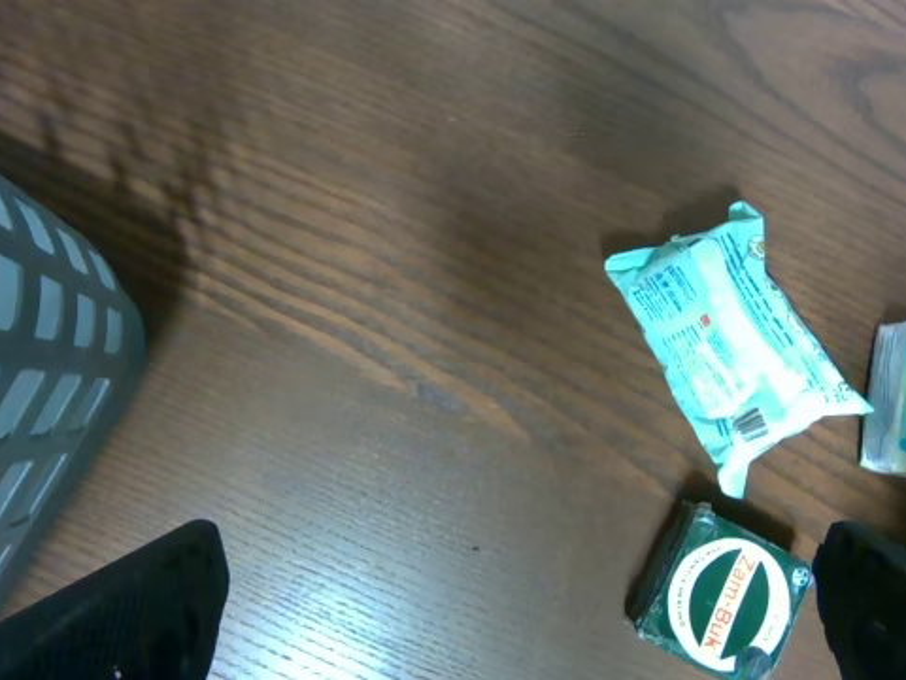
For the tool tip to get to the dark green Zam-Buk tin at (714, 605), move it 3 in to the right, 6 in down and 5 in forward.
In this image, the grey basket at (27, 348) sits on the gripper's left.
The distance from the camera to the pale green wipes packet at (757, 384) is 11 in.
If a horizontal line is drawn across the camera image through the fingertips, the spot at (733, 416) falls above it.
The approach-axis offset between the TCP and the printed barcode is 6 in.
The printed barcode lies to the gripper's right.
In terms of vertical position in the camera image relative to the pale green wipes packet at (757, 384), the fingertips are further down.
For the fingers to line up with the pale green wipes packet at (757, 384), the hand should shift 4 in to the right.
